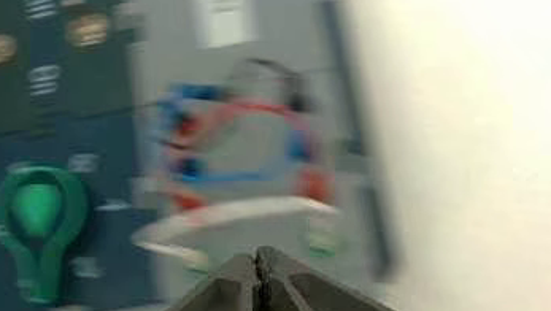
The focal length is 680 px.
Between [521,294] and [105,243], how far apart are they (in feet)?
0.74

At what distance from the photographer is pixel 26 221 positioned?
1.008ft

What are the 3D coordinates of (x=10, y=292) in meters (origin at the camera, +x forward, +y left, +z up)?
(0.317, 0.128, -0.067)

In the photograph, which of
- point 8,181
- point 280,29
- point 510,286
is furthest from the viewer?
point 510,286

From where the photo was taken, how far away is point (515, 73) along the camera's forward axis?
16.56 inches

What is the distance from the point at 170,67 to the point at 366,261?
0.455ft

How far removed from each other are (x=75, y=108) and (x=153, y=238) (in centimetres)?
8.3

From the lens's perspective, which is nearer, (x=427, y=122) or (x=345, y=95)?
(x=345, y=95)

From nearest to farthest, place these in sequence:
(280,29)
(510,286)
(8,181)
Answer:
(8,181)
(280,29)
(510,286)

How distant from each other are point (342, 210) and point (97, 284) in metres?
0.12

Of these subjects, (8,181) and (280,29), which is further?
(280,29)

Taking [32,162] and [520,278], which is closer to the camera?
[32,162]

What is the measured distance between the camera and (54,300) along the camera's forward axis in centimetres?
31.4

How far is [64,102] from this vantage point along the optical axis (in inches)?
13.67

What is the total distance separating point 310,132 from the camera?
0.33 meters

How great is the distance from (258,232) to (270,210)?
0.040ft

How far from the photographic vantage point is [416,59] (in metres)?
0.43

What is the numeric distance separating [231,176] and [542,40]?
0.22 meters

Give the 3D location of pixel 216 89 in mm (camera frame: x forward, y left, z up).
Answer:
(341, 30, 33)

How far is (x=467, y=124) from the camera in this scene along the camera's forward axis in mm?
414

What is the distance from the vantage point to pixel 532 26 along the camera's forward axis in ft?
1.41

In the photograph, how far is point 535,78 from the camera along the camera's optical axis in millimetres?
419

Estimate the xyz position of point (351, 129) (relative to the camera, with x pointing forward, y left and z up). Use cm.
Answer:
(32.9, -3.6, 1.3)
